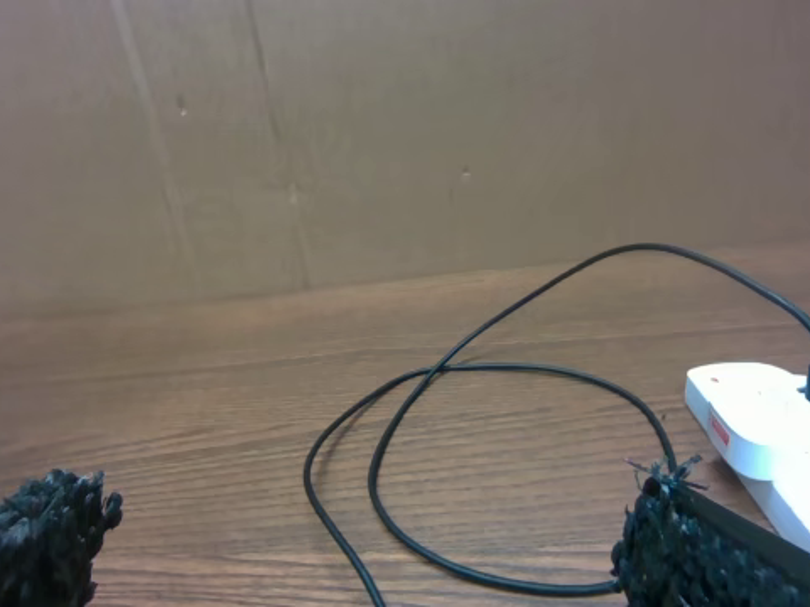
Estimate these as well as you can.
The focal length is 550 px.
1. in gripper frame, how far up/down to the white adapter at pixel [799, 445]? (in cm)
10.1 centimetres down
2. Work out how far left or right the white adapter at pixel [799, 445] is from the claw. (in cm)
20.5 centimetres right
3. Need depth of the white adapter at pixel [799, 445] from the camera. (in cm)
26.2 centimetres
